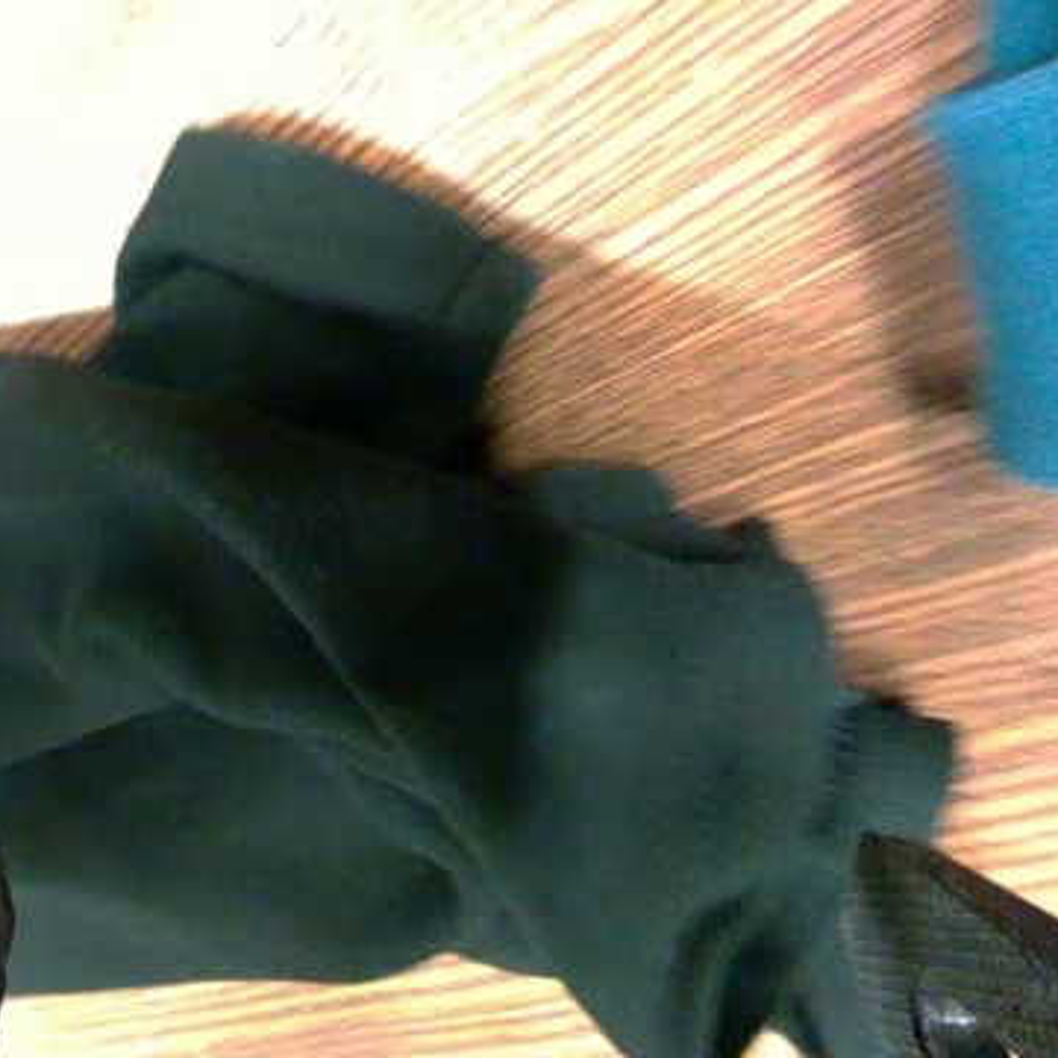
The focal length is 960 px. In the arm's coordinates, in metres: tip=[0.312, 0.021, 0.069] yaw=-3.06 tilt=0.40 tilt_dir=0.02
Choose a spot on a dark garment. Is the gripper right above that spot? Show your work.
Dark garment: pixel (362, 709)
Where the gripper would land: (605, 607)
Gap right in the image ~ -0.035 m
Gap up in the image ~ -0.019 m
Image right, in the arm's axes = (cos(yaw), sin(yaw)) = (cos(-3.06), sin(-3.06)) = (-0.997, -0.082)
Image up, in the arm's axes = (-sin(yaw), cos(yaw)) = (0.082, -0.997)
Move = gap right * image right + gap up * image up = -0.035 * (-0.997, -0.082) + (-0.019) * (0.082, -0.997) = (0.033, 0.022) m
New position = tip + move = (0.312, 0.021) + (0.033, 0.022) = (0.345, 0.043) m
Distance to move = sqrt(0.033**2 + 0.022**2) = 0.040 m
Lined up (within 0.02 m)? 0.040 >= 0.02, so no
